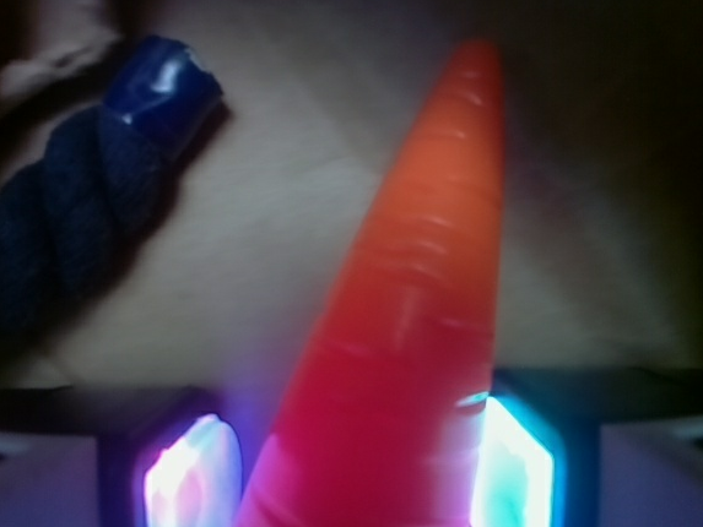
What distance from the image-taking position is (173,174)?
60 millimetres

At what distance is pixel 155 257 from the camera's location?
0.06 meters

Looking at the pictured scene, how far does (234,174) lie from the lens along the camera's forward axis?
6.0cm

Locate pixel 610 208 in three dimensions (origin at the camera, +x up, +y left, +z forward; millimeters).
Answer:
(8, -39, 61)

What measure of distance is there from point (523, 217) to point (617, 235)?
1.5cm

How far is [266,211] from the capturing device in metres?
0.06

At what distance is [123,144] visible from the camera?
0.05 m

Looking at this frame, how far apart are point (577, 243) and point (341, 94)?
0.04 m

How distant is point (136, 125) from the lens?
0.171ft

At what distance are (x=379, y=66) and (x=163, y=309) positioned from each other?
0.05 m

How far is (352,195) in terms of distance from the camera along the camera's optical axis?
60mm

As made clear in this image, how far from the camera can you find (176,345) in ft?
0.20

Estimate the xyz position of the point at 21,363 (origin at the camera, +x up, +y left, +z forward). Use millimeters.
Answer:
(-17, 55, 61)

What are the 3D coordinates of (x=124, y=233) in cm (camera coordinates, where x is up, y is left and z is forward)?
(0.5, 3.5, 5.9)

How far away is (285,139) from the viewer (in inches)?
2.36

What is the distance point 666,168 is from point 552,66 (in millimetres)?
24
